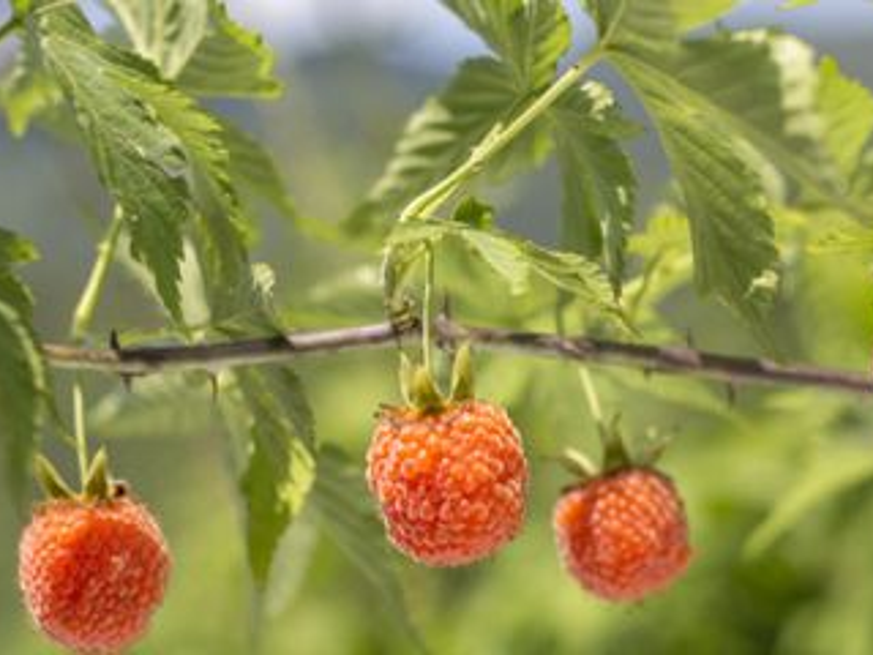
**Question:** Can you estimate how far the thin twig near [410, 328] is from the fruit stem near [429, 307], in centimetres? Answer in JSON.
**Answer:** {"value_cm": 0.9}

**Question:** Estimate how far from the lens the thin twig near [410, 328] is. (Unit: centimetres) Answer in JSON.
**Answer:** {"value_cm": 30.5}

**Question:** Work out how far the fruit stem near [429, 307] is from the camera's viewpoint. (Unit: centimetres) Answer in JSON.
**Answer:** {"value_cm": 29.6}

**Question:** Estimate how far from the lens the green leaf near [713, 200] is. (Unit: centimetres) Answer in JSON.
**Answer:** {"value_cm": 30.1}

